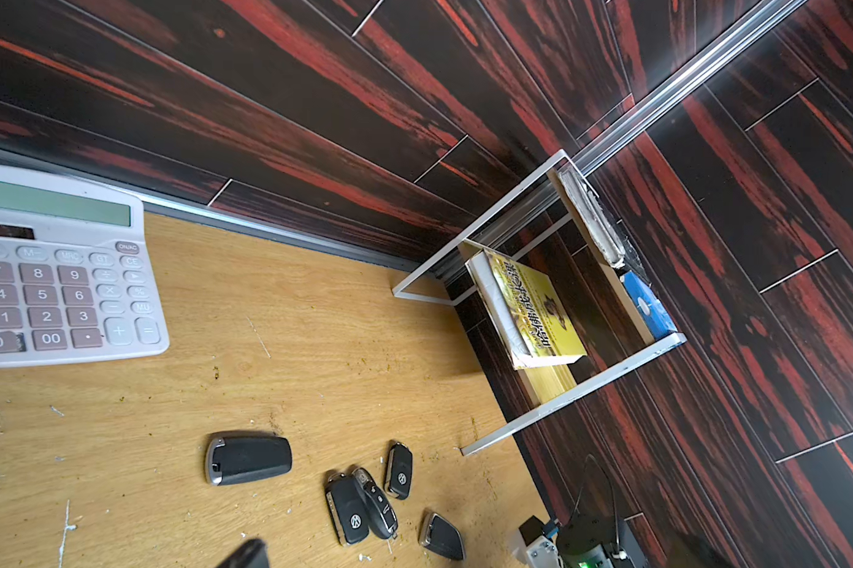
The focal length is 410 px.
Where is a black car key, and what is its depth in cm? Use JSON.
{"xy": [398, 475], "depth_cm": 51.4}
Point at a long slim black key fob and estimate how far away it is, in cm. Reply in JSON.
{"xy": [243, 458], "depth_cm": 37.7}
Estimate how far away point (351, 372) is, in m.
0.56
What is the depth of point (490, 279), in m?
0.60
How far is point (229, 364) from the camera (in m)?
0.43
